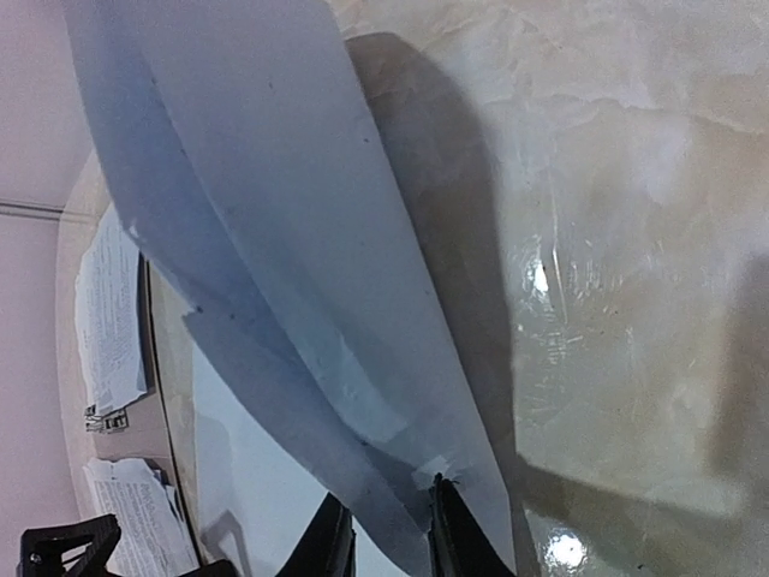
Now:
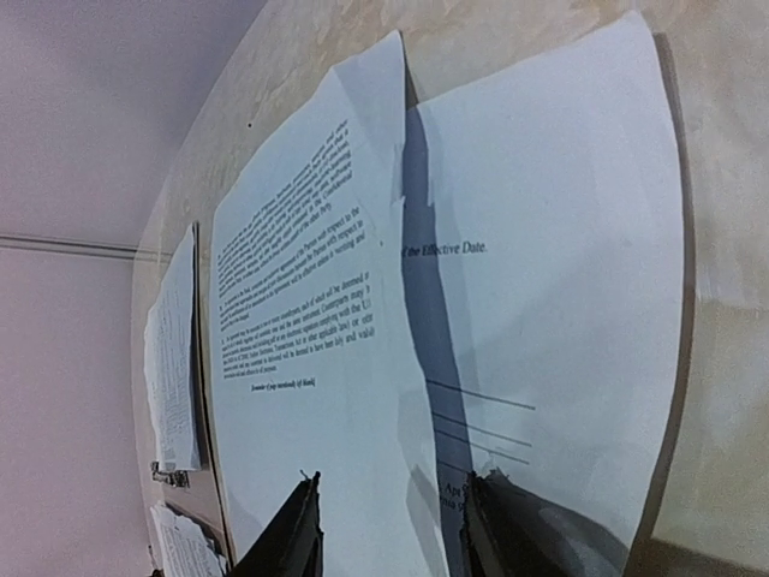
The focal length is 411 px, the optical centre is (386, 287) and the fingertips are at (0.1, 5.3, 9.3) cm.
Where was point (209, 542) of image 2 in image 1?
[155, 472]
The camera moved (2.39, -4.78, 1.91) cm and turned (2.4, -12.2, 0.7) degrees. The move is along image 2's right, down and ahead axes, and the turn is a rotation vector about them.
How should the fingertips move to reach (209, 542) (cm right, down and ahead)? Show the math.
Same point in image 1: (155, 472)
Lens distortion: too large to triangulate
Depth ≈ 25.7 cm
Right of the camera ≈ -13.8 cm
Down from the camera ≈ 19.9 cm
From the fingertips = (right, down, depth) − fingertips = (-13.8, 19.9, 25.7) − (0.1, 5.3, 9.3) = (-13.9, 14.6, 16.4) cm
Would the fingertips close on that exact spot? no
